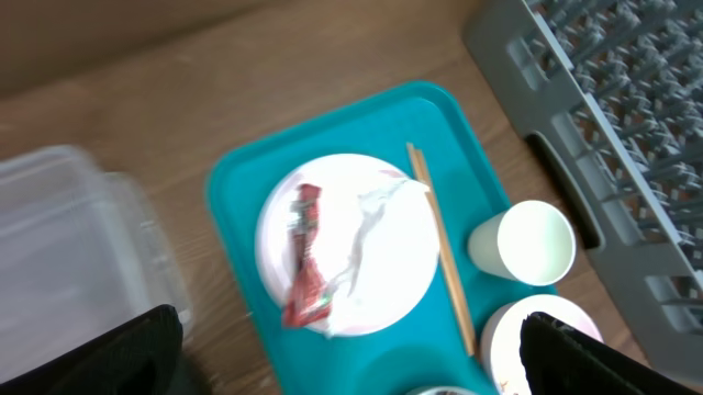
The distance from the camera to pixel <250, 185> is 39 cm.
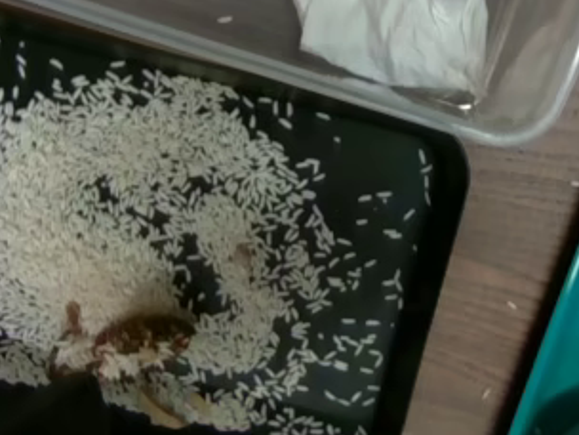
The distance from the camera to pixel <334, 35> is 27 cm.
